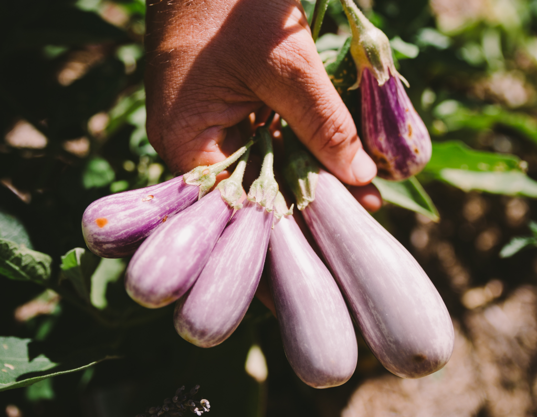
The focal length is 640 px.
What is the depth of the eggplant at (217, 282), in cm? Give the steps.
Opposite edges: (273, 212), (189, 341)
Physical size ≈ 8.7 cm
Size in the image = √((273 - 189)² + (341 - 212)²) = 154 px
Depth = focal length · physical size / size in the image = 640 · 8.7 / 154 = 36.2 cm
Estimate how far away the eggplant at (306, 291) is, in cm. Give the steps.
Opposite edges: (291, 215), (329, 386)
Physical size ≈ 10.2 cm
Size in the image = √((329 - 291)² + (386 - 215)²) = 175 px
Depth = focal length · physical size / size in the image = 640 · 10.2 / 175 = 37.3 cm
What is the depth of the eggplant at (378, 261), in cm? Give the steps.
Opposite edges: (320, 169), (425, 375)
Physical size ≈ 13.7 cm
Size in the image = √((425 - 320)² + (375 - 169)²) = 231 px
Depth = focal length · physical size / size in the image = 640 · 13.7 / 231 = 38.0 cm
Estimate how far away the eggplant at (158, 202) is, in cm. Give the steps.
Opposite edges: (83, 213), (245, 150)
Physical size ≈ 10.1 cm
Size in the image = √((245 - 83)² + (213 - 150)²) = 174 px
Depth = focal length · physical size / size in the image = 640 · 10.1 / 174 = 37.1 cm
